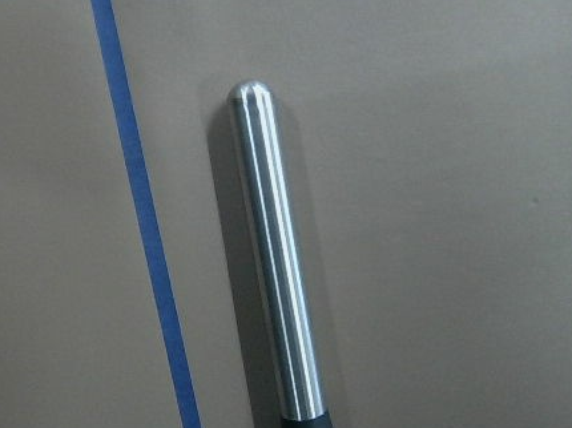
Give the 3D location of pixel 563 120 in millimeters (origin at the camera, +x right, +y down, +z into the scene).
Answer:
(147, -50, 344)

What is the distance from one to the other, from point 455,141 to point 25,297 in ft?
0.78

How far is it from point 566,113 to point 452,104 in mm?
63

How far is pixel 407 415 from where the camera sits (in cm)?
35.3

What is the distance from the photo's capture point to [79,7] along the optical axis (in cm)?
29.5

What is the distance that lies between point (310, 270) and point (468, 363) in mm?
105

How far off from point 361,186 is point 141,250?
0.12 metres

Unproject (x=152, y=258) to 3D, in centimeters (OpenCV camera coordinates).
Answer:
(-7.0, 2.3, 31.8)

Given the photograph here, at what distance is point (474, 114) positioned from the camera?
336 millimetres

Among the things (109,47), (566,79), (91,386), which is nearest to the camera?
(109,47)

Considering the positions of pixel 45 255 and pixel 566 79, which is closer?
pixel 45 255

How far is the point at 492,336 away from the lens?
1.163ft

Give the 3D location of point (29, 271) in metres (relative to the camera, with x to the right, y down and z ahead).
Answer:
(-0.131, 0.030, 0.308)

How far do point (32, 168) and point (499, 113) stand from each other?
0.24 meters

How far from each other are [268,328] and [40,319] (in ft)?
0.39

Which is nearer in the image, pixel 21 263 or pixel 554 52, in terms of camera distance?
pixel 21 263

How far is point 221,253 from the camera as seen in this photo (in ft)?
1.06

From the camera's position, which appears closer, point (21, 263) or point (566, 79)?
point (21, 263)

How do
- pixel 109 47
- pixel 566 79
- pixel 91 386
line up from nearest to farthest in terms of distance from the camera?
pixel 109 47, pixel 91 386, pixel 566 79

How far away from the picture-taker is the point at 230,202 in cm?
32.1

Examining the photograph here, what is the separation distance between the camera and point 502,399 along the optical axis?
361 mm

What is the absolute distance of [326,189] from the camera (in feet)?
1.08

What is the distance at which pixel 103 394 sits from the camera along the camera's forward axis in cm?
32.2
